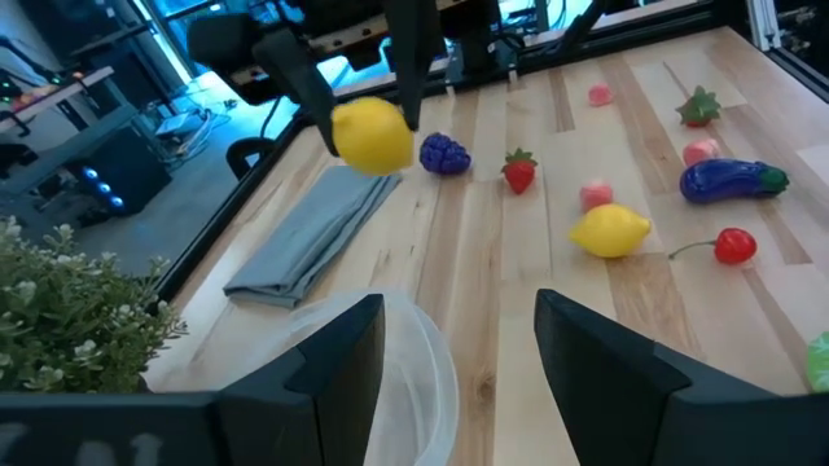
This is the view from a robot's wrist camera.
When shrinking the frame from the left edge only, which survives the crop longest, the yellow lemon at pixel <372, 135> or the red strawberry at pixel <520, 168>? the red strawberry
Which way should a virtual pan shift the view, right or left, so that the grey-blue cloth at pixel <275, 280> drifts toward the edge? right
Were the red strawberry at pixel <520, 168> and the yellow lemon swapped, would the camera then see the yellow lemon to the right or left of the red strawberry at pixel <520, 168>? right
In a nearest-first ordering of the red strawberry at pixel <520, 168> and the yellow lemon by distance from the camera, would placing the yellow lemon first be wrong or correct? correct
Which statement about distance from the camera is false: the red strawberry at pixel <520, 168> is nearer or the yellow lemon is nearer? the red strawberry is nearer
